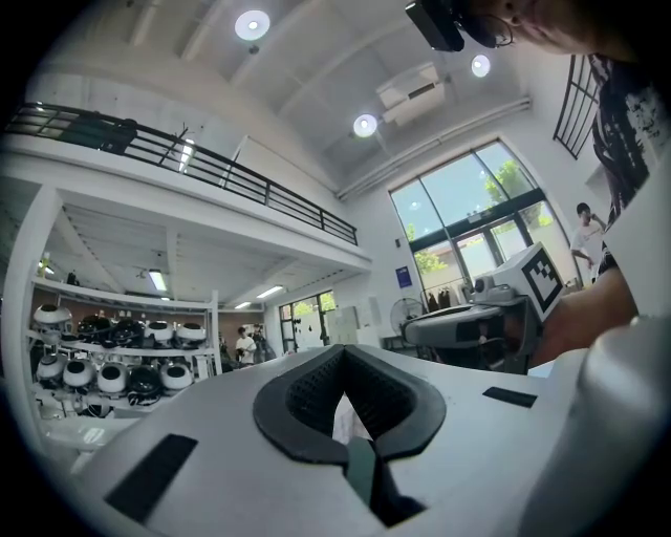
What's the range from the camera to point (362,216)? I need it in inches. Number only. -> 190
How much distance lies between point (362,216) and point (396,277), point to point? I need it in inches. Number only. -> 87
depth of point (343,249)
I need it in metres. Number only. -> 3.38
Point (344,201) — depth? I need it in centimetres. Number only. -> 530
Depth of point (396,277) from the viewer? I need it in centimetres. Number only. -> 388
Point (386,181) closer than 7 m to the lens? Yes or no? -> Yes.
